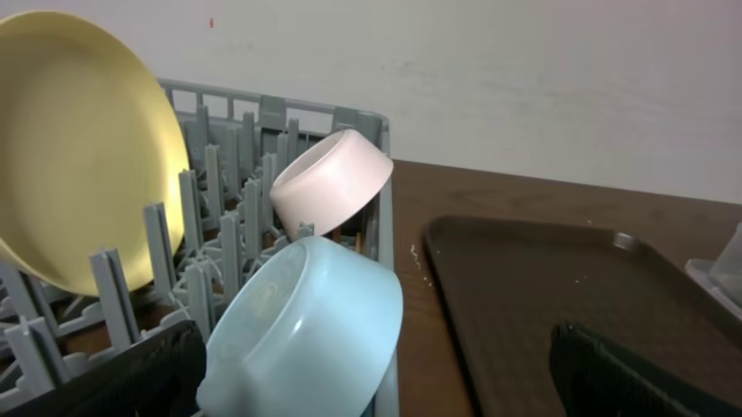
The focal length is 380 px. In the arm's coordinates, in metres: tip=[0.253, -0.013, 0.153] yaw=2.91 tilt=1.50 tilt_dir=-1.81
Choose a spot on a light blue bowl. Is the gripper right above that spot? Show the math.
Light blue bowl: pixel (312, 327)
Going straight down, the gripper lands: below the image
Gap right in the image ≈ -0.017 m
Gap up in the image ≈ 0.042 m
Image right, in the arm's axes = (cos(yaw), sin(yaw)) = (cos(2.91), sin(2.91)) = (-0.973, 0.230)
Image up, in the arm's axes = (-sin(yaw), cos(yaw)) = (-0.230, -0.973)
Move = gap right * image right + gap up * image up = -0.017 * (-0.973, 0.230) + 0.042 * (-0.230, -0.973) = (0.007, -0.045) m
Goal = tip + move = (0.253, -0.013) + (0.007, -0.045) = (0.260, -0.058) m
Length of the move = sqrt(0.007^2 + (-0.045)^2) = 0.046 m
Lined up (within 0.02 m)? 0.046 >= 0.02, so no
